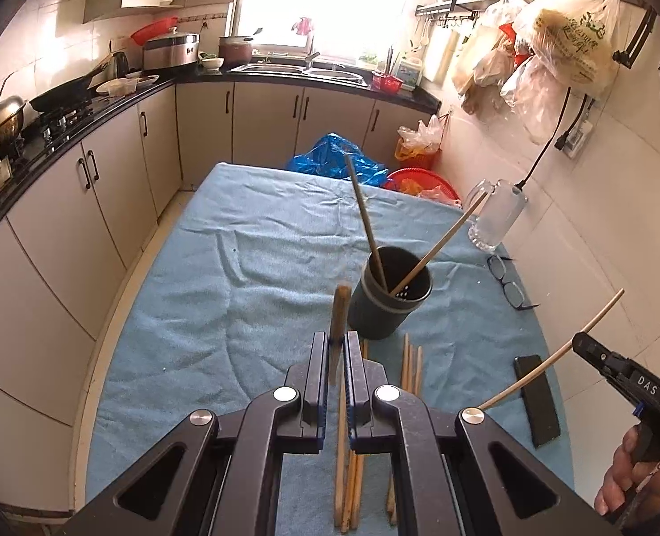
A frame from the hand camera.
Report the depth value at the spot at (458, 238). -> 55.4 cm.
what is distance between the spot at (211, 60) and the spot at (458, 238) -> approx 156.8 cm
Compute the depth of the spot at (367, 54) in camera coordinates. -> The depth is 140.4 cm.
Measured from the camera, is the spot at (433, 134) farther than the spot at (209, 175)? -> yes
